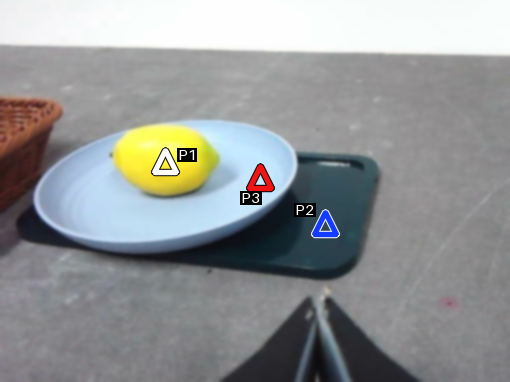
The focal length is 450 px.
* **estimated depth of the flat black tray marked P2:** 34.3 cm.
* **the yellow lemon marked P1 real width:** 6.4 cm.
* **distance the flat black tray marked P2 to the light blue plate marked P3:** 8.0 cm.
